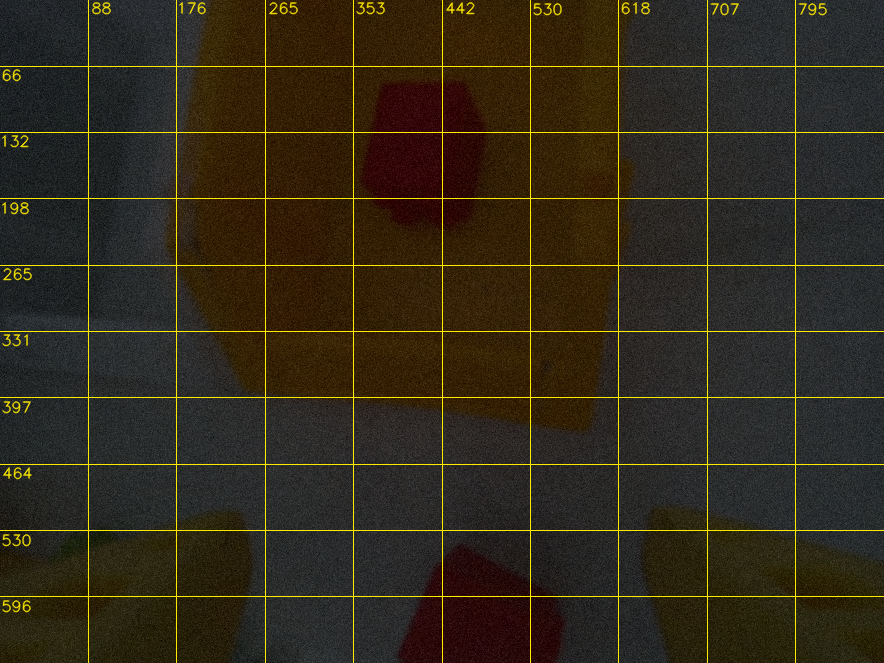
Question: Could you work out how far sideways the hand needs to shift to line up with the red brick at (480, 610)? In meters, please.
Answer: 0.012 m right, approximately.

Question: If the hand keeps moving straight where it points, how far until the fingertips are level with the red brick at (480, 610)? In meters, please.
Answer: Approximately 0.042 m.

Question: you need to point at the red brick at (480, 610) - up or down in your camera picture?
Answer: Looks like down.

